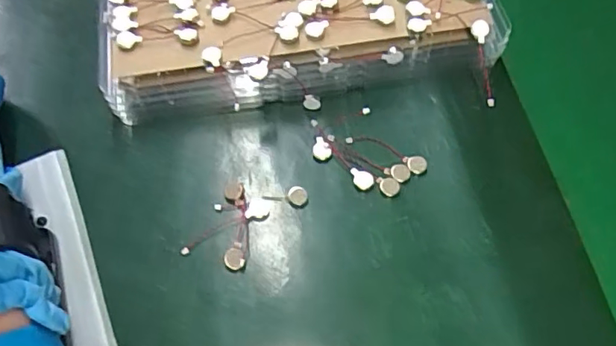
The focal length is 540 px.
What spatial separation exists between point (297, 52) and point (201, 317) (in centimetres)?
13.9

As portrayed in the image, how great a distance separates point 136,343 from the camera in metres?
0.238

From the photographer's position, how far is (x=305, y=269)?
0.840 ft

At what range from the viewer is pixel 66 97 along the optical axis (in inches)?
12.00

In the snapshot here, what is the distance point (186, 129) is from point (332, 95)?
0.082m

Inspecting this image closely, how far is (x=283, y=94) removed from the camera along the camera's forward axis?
0.292 meters

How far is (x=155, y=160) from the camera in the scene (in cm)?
28.5

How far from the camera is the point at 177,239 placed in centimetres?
26.2

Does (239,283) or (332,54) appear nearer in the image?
(239,283)

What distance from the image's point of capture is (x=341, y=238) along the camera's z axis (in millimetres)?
263

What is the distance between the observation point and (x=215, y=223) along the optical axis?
10.50 inches

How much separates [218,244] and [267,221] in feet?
0.087

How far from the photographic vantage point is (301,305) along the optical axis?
0.803 ft

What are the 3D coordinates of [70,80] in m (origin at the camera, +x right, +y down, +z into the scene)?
(-0.136, -0.053, 0.309)

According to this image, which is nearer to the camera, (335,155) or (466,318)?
(466,318)

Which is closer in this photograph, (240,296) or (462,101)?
(240,296)

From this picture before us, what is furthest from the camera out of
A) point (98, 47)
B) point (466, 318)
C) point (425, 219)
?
point (98, 47)

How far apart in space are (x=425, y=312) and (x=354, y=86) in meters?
0.127

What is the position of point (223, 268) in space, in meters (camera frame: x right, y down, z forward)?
(-0.040, 0.045, 0.255)

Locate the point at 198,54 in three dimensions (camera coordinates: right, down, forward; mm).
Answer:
(-56, -61, 276)

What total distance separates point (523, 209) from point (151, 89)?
7.81 inches

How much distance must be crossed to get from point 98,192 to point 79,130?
0.137 ft

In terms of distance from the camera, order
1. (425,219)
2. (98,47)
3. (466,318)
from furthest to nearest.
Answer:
1. (98,47)
2. (425,219)
3. (466,318)
